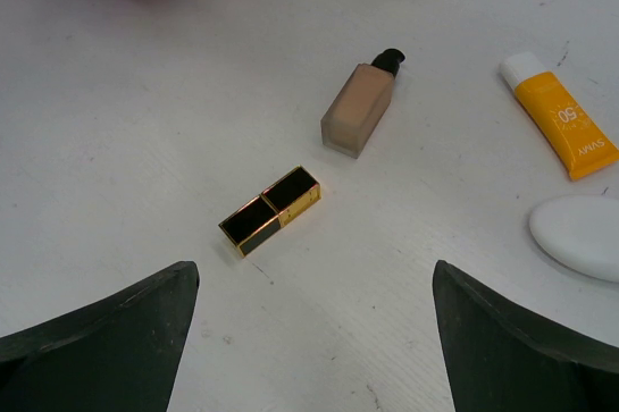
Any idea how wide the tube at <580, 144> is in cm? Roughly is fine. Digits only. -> 3
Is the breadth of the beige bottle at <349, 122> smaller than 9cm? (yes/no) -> Yes
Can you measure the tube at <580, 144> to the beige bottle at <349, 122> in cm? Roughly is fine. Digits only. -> 18
